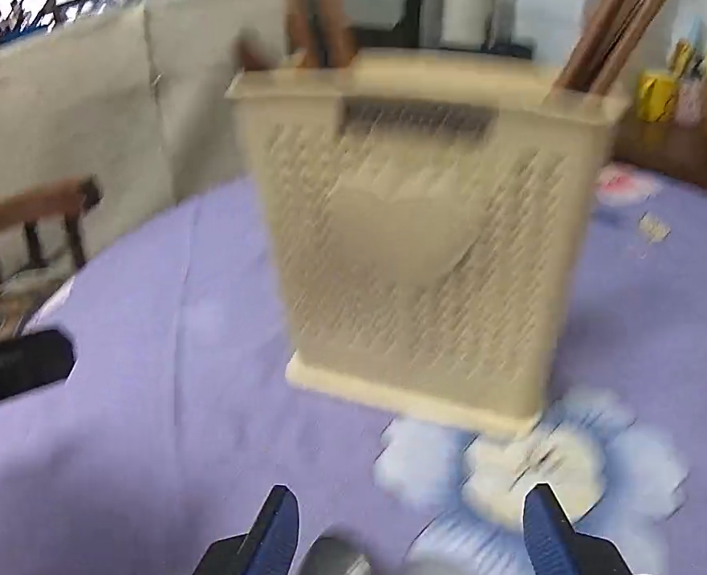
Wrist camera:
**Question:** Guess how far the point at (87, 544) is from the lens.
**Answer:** About 18.0 centimetres.

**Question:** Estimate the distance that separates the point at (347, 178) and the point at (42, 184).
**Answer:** About 90.8 centimetres.

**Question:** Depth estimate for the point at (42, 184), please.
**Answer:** About 82.5 centimetres.

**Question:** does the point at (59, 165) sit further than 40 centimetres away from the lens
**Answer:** Yep.

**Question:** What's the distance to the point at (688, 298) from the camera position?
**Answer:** About 30.8 centimetres.

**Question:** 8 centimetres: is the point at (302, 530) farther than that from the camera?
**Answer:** Yep.

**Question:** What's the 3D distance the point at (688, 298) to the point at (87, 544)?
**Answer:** About 41.0 centimetres.

